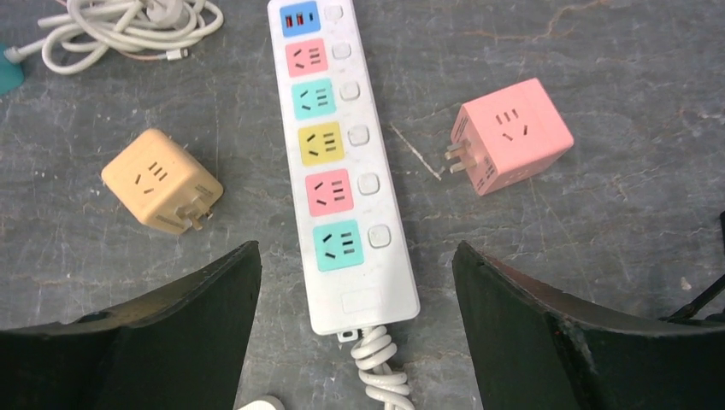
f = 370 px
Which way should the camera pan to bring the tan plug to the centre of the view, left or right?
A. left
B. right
A
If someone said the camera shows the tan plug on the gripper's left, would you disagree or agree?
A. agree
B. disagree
A
